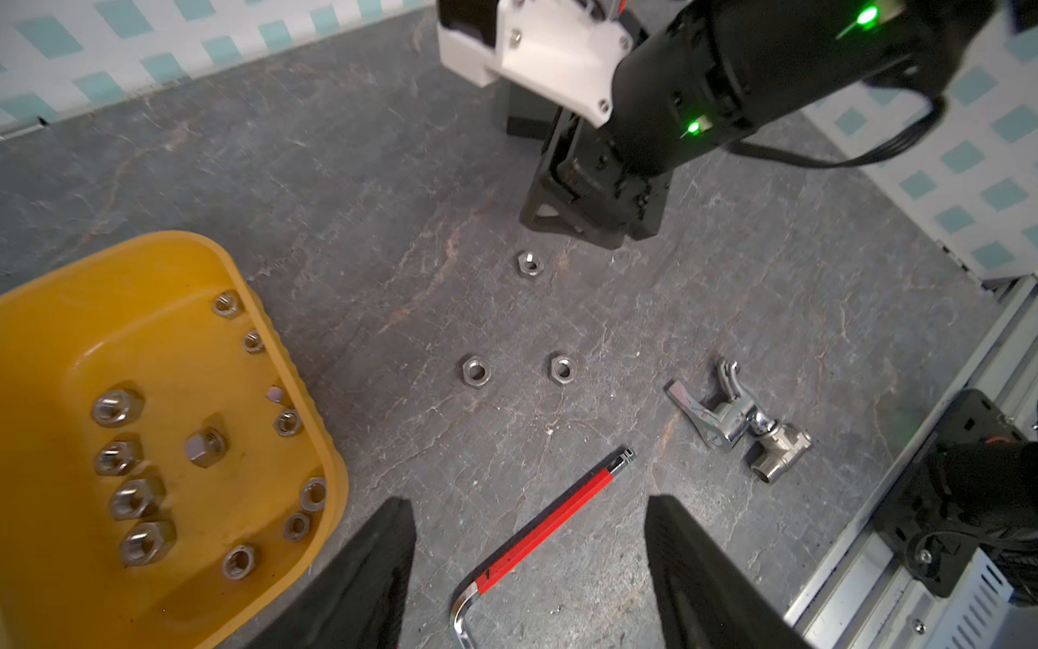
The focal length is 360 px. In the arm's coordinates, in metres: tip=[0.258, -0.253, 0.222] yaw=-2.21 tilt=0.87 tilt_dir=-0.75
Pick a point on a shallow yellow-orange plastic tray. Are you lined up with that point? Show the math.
Shallow yellow-orange plastic tray: at (117, 320)
Spot straight below the gripper: (490, 490)
Error right in the image ≈ -0.295 m
Error up in the image ≈ 0.115 m
Image right, in the arm's axes = (cos(yaw), sin(yaw)) = (cos(-2.21), sin(-2.21)) = (-0.597, -0.803)
Image up, in the arm's axes = (-sin(yaw), cos(yaw)) = (0.803, -0.597)
Move = error right × image right + error up × image up = -0.295 × (-0.597, -0.803) + 0.115 × (0.803, -0.597) = (0.268, 0.168) m
Goal = tip + move = (0.258, -0.253) + (0.268, 0.168) = (0.526, -0.085) m
Length of the move = √(0.268² + 0.168²) = 0.316 m
Lined up (within 0.02 m)? 0.316 ≥ 0.02, so no
